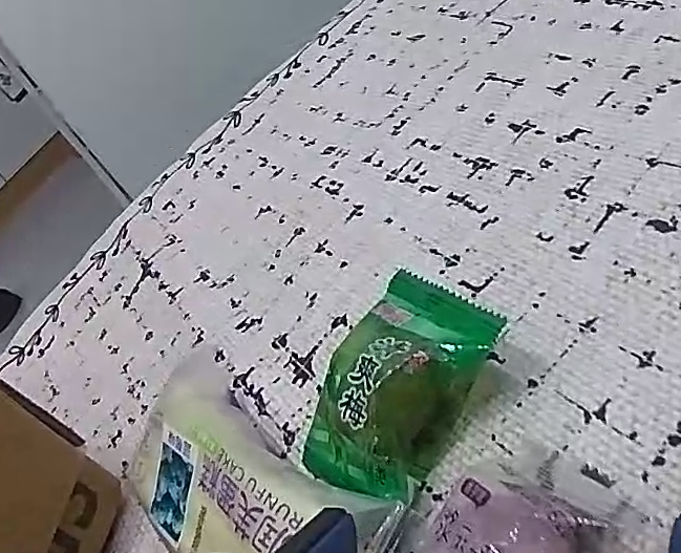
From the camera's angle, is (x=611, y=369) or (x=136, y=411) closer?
(x=611, y=369)

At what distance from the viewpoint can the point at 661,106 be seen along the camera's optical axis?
0.793 ft

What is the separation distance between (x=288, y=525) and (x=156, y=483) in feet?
0.266

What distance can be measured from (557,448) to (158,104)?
128.9 cm

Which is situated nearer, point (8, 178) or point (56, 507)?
point (56, 507)

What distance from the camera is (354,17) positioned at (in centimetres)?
45.7

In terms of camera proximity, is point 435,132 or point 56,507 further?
point 435,132

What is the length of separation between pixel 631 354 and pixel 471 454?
0.049m

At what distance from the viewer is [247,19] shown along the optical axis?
4.494 ft

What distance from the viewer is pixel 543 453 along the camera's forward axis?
0.601 ft

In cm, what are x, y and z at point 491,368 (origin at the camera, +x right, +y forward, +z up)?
(4.2, 21.3, -2.6)

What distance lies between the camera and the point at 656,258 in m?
0.203

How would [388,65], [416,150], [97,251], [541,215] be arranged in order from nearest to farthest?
1. [541,215]
2. [416,150]
3. [388,65]
4. [97,251]

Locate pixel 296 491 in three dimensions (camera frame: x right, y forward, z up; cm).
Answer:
(-1.2, 18.5, -5.1)

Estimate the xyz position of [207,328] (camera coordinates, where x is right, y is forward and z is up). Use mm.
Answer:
(-56, 322, -21)

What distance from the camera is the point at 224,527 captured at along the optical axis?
19.6 centimetres

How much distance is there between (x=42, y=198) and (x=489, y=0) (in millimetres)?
2155

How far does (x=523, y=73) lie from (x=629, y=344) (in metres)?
0.153

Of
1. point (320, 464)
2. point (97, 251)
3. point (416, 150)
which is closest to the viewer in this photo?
point (320, 464)

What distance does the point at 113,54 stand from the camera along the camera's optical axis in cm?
129.5

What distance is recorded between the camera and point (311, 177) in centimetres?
35.3

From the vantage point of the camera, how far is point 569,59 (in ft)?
0.969

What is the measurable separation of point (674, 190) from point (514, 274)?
2.15 inches
